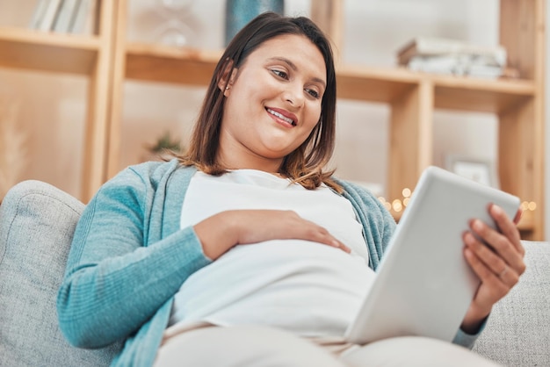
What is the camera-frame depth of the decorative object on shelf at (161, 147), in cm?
240.4
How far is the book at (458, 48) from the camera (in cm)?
258.0
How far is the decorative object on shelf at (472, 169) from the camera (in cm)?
268.0
